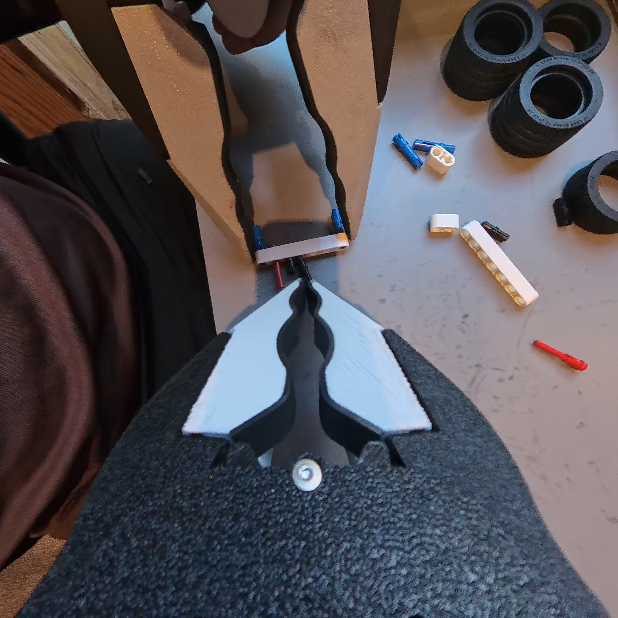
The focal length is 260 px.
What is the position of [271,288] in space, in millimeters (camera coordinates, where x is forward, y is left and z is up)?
(157, 23, 12)

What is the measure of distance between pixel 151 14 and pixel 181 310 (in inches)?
8.37

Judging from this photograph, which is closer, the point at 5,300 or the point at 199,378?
the point at 199,378

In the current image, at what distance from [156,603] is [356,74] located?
5.72 inches

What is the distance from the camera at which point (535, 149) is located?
0.480ft

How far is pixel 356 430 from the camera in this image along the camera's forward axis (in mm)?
67

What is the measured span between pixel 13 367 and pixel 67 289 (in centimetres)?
6.1

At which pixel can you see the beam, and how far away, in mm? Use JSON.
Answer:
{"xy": [301, 251], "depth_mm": 150}

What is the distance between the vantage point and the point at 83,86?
22.76 inches

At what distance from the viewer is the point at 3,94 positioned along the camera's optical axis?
0.495m

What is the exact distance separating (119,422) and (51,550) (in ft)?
3.442

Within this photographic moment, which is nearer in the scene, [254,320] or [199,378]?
[199,378]

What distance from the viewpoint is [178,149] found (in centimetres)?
10.2

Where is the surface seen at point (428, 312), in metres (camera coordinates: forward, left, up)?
(0.150, -0.069, -0.002)

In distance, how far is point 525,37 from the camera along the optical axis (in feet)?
0.461

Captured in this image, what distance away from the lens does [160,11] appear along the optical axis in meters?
0.078

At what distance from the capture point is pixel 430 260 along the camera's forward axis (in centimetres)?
15.3

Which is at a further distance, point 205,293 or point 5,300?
point 205,293
